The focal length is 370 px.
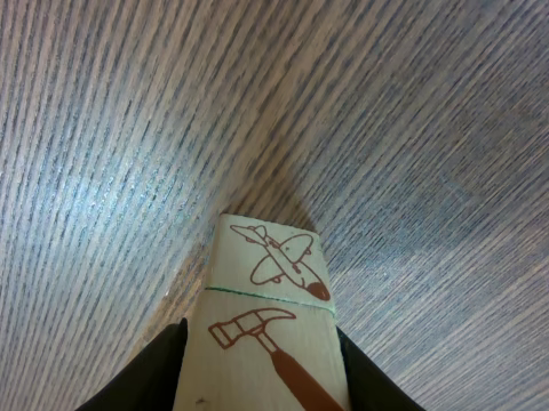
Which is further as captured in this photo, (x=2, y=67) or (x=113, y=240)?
(x=113, y=240)

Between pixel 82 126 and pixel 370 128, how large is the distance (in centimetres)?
7.2

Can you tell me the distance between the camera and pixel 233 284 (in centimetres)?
8.0

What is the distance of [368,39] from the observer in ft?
0.269

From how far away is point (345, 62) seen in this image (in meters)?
0.084

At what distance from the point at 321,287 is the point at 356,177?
31 millimetres

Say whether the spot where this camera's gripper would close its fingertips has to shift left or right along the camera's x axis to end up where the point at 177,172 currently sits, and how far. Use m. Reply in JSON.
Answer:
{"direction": "left", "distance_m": 0.020}

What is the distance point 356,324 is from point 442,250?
1.49 inches

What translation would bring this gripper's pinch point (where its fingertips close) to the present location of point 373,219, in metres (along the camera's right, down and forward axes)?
(0.033, -0.031, 0.011)

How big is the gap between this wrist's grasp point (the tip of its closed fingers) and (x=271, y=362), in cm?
2.9

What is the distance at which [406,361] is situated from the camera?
0.449ft

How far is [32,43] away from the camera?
8.1 cm

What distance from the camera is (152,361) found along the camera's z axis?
0.070 metres

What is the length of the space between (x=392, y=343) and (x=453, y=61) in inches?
3.67

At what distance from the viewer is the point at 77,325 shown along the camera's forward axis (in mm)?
127

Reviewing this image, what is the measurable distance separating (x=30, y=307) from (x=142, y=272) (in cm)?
4.6

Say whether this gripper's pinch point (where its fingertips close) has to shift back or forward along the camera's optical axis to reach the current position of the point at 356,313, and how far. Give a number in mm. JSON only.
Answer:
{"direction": "forward", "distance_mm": 30}

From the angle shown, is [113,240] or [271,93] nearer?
[271,93]

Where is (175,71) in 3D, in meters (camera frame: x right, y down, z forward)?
(-0.023, -0.031, 0.084)

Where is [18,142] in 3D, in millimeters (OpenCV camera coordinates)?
(-67, -17, 93)

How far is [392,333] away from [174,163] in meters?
0.093

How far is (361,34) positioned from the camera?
3.21 inches

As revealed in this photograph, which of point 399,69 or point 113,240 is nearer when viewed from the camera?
point 399,69

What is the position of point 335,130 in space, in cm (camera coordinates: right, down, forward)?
(1.5, -1.8, 9.2)

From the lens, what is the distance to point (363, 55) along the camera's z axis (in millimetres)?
84
